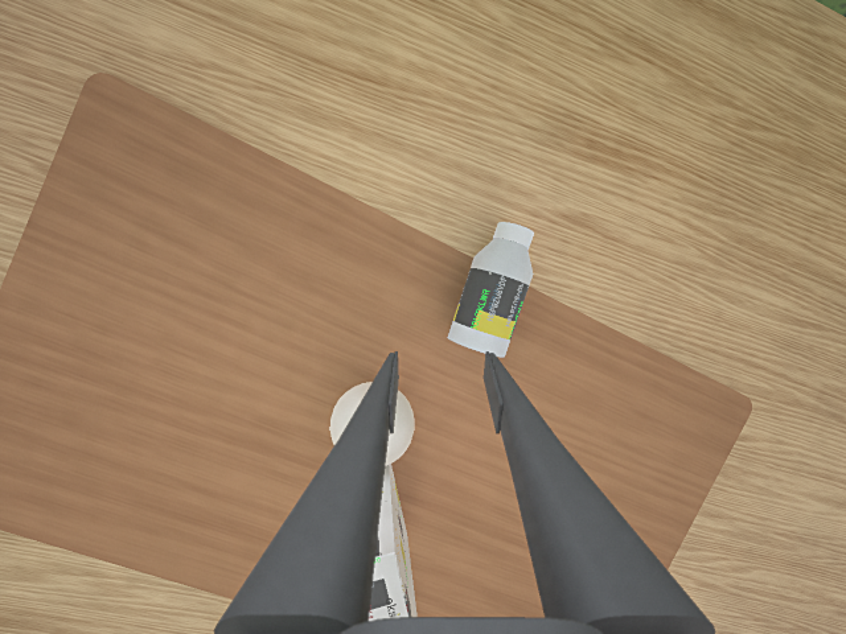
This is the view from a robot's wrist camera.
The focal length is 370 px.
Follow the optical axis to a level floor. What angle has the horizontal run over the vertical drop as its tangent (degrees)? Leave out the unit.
10
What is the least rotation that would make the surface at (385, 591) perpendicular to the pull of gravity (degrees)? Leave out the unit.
0
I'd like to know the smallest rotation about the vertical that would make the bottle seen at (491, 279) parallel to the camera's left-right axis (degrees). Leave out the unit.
72
